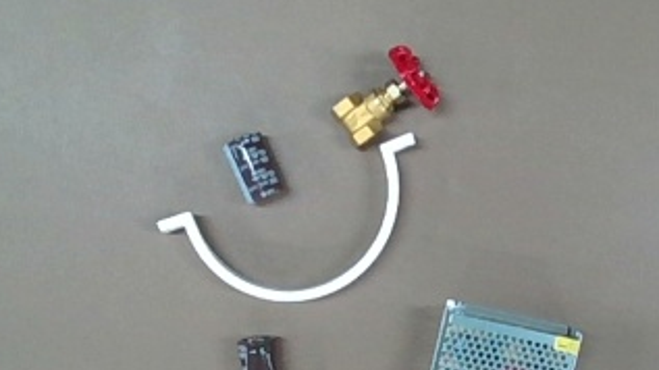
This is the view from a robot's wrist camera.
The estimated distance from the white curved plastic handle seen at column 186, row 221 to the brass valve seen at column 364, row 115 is 6.0 in.
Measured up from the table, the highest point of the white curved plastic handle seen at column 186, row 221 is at 0.9 in.
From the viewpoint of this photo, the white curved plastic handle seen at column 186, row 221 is 23.1 in away.
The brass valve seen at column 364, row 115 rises 1.5 in from the table.
